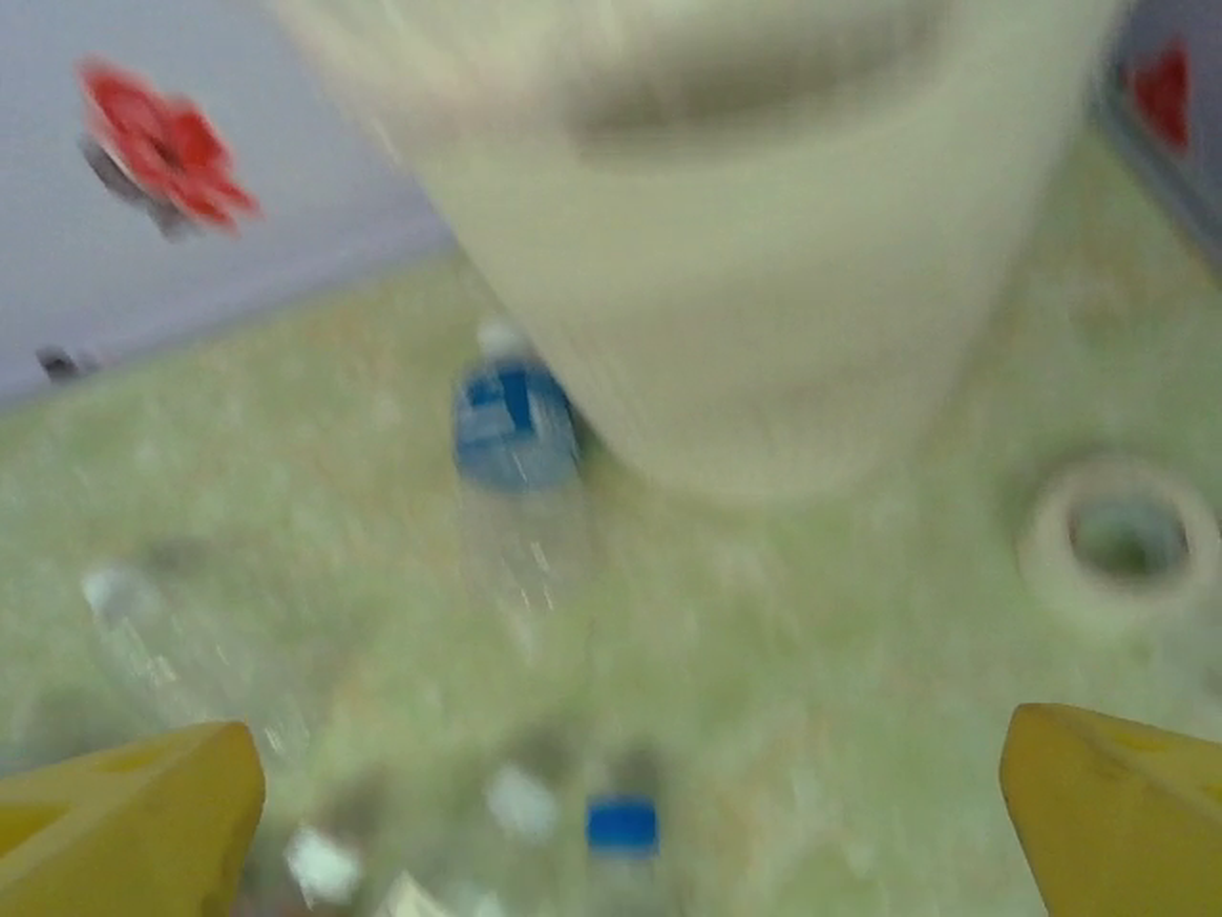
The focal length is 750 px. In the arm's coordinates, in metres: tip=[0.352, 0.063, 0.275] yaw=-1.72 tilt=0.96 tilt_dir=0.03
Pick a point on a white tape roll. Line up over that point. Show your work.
White tape roll: at (1123, 541)
Where the gripper would land: (785, 833)
Gap right in the picture ≈ 0.153 m
Gap up in the picture ≈ 0.102 m
Picture right, in the arm's axes = (cos(yaw), sin(yaw)) = (cos(-1.72), sin(-1.72)) = (-0.149, -0.989)
Picture up, in the arm's axes = (-sin(yaw), cos(yaw)) = (0.989, -0.149)
Move = gap right × picture right + gap up × picture up = 0.153 × (-0.149, -0.989) + 0.102 × (0.989, -0.149) = (0.078, -0.167) m
Goal = tip + move = (0.352, 0.063) + (0.078, -0.167) = (0.430, -0.104) m
Length of the move = √(0.078² + (-0.167)²) = 0.184 m
Lined up already (within 0.02 m)? 0.184 ≥ 0.02, so no
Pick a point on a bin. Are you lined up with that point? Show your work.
Bin: at (764, 249)
Where the gripper would land: (785, 833)
Gap right in the picture ≈ 0.026 m, ignoring height (the point only appears left of the landing spot because of the viewpoint)
Gap up in the picture ≈ 0.130 m
Picture right, in the arm's axes = (cos(yaw), sin(yaw)) = (cos(-1.72), sin(-1.72)) = (-0.149, -0.989)
Picture up, in the arm's axes = (-sin(yaw), cos(yaw)) = (0.989, -0.149)
Move = gap right × picture right + gap up × picture up = 0.026 × (-0.149, -0.989) + 0.130 × (0.989, -0.149) = (0.125, -0.045) m
Goal = tip + move = (0.352, 0.063) + (0.125, -0.045) = (0.477, 0.018) m
Length of the move = √(0.125² + (-0.045)²) = 0.133 m
Lined up (within 0.02 m)? 0.133 ≥ 0.02, so no
